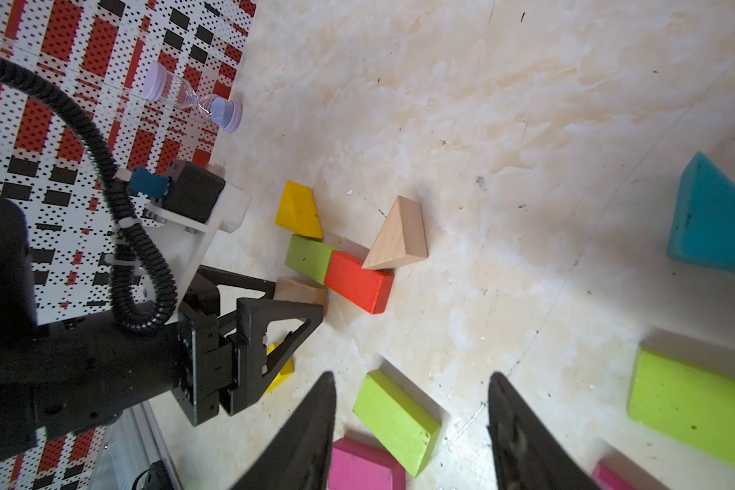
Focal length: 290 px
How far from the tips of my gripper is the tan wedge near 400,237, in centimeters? 11.0 cm
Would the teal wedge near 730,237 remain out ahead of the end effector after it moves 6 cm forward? no
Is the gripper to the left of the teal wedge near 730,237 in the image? yes
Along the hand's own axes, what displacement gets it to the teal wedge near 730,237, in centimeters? right by 12.4 cm, up by 3.5 cm, forward by 3.6 cm
